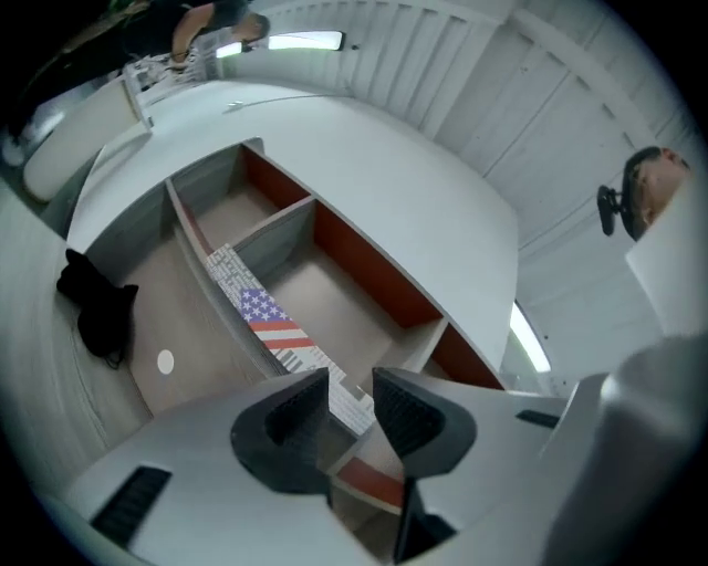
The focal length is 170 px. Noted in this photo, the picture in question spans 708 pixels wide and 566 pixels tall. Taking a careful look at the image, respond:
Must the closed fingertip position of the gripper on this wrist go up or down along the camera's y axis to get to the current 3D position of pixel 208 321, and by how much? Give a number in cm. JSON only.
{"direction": "down", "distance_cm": 2.7}

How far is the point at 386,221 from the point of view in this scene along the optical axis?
1.732 feet

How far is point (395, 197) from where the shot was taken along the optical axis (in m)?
0.597

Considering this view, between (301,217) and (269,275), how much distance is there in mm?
150

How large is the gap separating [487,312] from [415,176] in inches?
27.19

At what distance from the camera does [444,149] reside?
1.073 meters

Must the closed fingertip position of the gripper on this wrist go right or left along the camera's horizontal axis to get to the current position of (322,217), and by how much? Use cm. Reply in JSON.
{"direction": "left", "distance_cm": 6.9}

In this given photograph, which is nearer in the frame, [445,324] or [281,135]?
[445,324]

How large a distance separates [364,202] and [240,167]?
15.98 inches

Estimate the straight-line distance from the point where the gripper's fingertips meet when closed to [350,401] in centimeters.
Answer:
7.3

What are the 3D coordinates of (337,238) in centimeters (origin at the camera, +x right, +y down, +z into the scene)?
(-3.1, -9.3, 33.2)

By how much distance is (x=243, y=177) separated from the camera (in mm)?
400

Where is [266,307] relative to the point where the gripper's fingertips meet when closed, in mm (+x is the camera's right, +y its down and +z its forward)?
(-101, -28, 55)

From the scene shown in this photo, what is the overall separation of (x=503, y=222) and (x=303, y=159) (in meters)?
1.199

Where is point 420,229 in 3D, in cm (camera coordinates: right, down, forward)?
(24.2, -19.5, 55.5)

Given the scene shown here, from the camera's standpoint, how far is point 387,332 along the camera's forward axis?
363mm

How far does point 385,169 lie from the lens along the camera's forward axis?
2.205ft

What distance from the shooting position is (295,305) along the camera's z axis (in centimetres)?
34.4

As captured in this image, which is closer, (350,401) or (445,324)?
(350,401)

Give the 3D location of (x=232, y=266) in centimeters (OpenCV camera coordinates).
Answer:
(-14.5, -2.0, 17.6)

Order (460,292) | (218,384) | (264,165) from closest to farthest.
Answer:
(218,384), (264,165), (460,292)

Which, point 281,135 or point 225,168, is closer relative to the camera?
point 225,168

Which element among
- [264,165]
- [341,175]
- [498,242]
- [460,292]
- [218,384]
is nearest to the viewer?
[218,384]

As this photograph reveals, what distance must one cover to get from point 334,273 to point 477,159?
168.6 cm

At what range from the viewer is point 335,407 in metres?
0.140

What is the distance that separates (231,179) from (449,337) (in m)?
0.679

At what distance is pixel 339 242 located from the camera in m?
0.340
